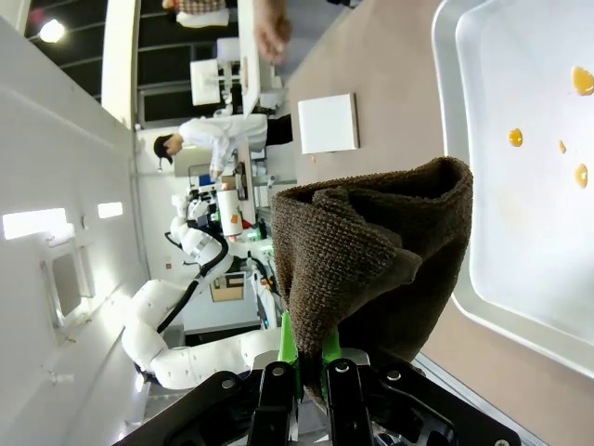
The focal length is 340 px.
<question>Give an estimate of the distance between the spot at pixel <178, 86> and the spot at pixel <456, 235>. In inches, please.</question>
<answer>Approximately 266.2 inches.</answer>
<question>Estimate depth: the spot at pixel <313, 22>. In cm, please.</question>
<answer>It's 294.0 centimetres away.</answer>
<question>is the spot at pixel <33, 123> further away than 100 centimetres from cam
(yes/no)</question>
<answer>yes</answer>
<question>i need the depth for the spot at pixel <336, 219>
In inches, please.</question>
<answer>Roughly 4.1 inches from the viewpoint.</answer>
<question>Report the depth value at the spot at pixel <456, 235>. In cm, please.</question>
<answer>Maybe 12.6 centimetres.</answer>
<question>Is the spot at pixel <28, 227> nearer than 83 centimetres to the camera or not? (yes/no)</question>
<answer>no</answer>
